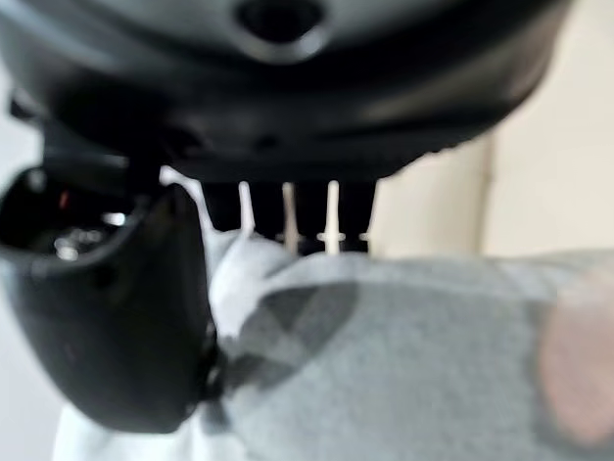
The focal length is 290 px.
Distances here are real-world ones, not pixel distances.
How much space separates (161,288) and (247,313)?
47mm

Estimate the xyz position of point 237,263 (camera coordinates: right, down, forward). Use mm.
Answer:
(-31, 15, 132)

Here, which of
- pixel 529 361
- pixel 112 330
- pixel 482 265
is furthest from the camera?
pixel 482 265

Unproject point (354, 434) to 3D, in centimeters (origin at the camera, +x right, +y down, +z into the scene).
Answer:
(1.6, 6.9, 9.8)

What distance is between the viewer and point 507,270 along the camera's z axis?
119mm

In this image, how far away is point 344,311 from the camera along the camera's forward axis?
0.110 m

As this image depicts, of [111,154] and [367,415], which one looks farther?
[367,415]

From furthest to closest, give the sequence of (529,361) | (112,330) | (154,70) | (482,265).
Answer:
(482,265) > (529,361) > (112,330) > (154,70)

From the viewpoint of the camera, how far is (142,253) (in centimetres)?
6.7

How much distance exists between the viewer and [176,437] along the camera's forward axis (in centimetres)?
11.8

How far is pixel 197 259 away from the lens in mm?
87

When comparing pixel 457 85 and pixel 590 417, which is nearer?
pixel 457 85

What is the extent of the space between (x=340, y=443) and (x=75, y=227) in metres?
0.101

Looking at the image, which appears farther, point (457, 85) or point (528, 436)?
point (528, 436)

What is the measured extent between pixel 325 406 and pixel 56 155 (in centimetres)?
10.6

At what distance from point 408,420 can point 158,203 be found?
0.101m

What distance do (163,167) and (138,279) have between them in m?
0.028

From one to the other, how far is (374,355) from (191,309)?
64 millimetres

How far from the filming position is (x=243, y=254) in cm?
13.5

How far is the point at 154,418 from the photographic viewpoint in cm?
9.8

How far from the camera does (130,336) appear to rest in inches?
3.03

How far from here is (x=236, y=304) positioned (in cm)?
12.2

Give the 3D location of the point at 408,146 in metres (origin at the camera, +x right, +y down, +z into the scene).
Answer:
(0.026, -0.022, 0.077)
